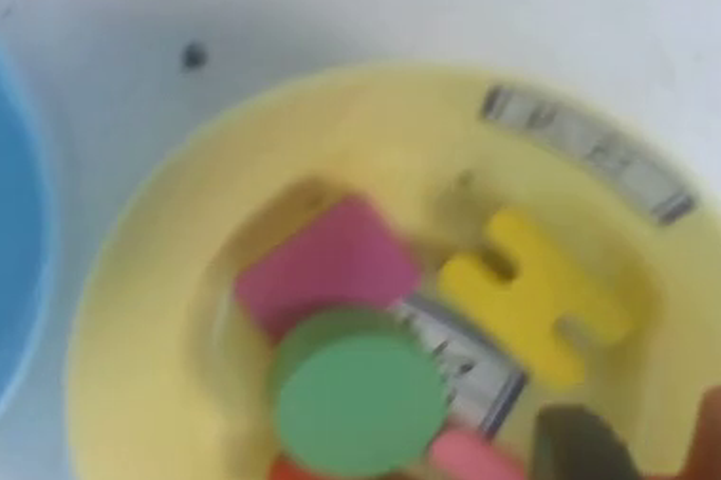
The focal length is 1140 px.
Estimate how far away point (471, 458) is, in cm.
22.1
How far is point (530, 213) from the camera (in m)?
0.22
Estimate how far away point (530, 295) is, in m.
0.22
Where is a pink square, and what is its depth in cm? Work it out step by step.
Pixel: (344, 258)
Edges: (263, 328), (392, 234)
Apparent span = sqrt((392 - 263)^2 + (328 - 234)^2) = 160 px
Actual span ≈ 3.1 cm
Distance from the camera = focal length * actual span / apparent span = 1140 * 3.1 / 160 = 22.1 cm
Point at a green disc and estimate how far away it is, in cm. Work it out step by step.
Pixel: (361, 395)
Edges: (346, 309), (371, 478)
Apparent span = sqrt((371 - 346)^2 + (478 - 309)^2) = 171 px
Actual span ≈ 3.3 cm
Distance from the camera = focal length * actual span / apparent span = 1140 * 3.3 / 171 = 22.0 cm
